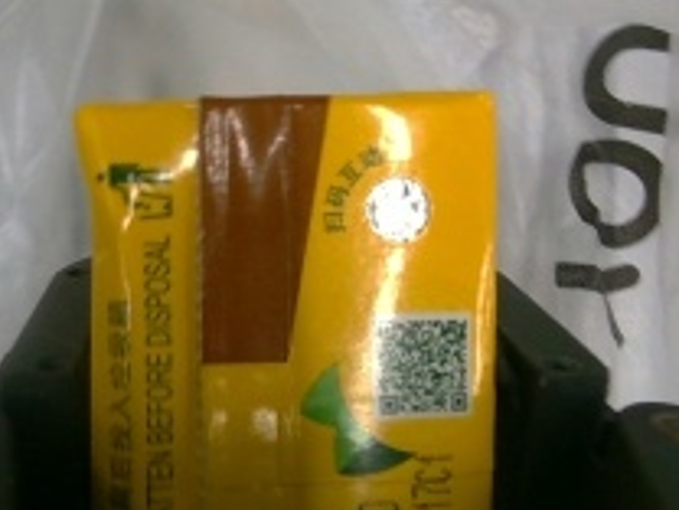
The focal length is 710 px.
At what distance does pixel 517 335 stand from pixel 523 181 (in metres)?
0.106

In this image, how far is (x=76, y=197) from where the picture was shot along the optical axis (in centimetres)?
16.1

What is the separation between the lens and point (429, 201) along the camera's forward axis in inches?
2.72

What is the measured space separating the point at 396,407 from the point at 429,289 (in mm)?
12

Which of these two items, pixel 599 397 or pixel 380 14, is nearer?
pixel 599 397

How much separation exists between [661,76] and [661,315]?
0.183ft

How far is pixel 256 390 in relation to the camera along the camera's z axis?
2.63 inches

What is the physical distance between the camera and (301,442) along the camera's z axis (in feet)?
0.223

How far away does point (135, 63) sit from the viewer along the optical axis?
0.161 meters

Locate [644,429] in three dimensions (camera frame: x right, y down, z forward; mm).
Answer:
(29, 17, 72)

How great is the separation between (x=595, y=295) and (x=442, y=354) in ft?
0.376

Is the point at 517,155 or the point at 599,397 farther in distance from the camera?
the point at 517,155

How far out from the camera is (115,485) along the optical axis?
0.066 metres

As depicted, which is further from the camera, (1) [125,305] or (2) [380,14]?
(2) [380,14]

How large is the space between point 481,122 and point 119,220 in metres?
0.036

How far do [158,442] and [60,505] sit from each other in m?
0.013

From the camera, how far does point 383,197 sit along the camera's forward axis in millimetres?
68

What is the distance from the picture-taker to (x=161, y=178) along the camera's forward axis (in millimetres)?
66

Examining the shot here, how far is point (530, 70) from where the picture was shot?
18.3 cm

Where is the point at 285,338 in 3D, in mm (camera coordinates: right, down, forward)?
(-5, 8, 67)

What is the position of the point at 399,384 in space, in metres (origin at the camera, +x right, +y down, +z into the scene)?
(0.006, 0.013, 0.070)
